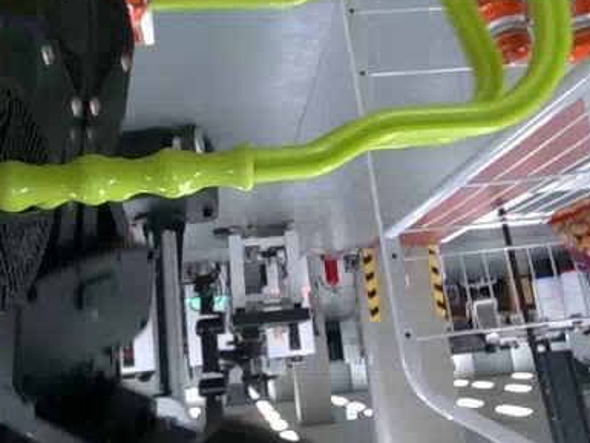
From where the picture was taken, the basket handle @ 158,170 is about 149 millimeters away.
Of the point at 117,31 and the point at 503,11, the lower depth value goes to the point at 117,31.
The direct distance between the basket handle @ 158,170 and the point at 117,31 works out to 102 millimeters.
